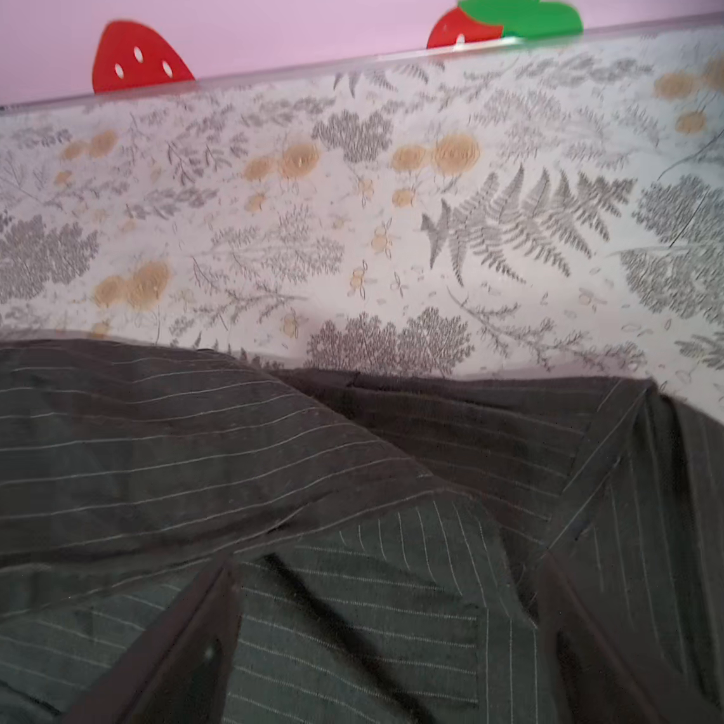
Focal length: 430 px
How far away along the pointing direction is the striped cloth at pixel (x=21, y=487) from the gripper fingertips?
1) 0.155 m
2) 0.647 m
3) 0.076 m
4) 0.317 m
1
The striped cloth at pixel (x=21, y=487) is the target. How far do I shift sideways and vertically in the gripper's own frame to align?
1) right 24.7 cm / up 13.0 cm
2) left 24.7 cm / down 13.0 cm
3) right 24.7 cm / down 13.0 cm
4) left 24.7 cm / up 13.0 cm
2
